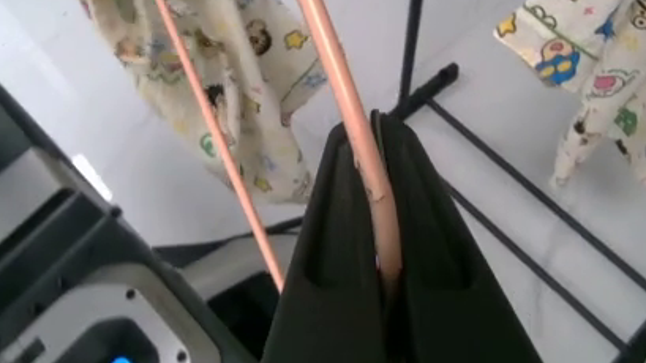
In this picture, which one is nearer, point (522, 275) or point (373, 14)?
point (522, 275)

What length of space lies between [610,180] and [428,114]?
446 millimetres

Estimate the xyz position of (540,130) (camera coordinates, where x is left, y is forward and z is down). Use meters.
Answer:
(-0.536, 1.237, -0.127)

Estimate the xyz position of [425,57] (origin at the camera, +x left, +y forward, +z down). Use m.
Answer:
(-0.276, 1.342, -0.333)

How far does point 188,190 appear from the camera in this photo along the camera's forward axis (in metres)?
1.197

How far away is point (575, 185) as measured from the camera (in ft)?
3.853

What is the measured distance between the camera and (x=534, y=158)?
120.9 cm

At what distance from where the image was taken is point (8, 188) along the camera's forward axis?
41.1 cm

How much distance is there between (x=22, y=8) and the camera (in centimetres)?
141.2

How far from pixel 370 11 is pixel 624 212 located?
2.701 ft

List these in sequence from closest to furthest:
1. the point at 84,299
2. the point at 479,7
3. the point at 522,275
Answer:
the point at 84,299 < the point at 522,275 < the point at 479,7

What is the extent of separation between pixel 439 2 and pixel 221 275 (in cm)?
98.5

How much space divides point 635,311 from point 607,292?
63 mm

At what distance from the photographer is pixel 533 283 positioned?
3.595 feet

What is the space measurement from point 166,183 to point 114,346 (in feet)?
2.825

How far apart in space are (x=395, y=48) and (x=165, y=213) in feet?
2.412

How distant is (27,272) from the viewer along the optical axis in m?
0.399

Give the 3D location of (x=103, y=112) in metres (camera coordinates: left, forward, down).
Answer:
(0.553, 1.273, -0.174)

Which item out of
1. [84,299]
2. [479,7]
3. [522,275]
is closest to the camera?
[84,299]

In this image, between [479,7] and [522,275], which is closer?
[522,275]

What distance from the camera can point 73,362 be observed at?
0.371 metres

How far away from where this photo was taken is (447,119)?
4.135ft
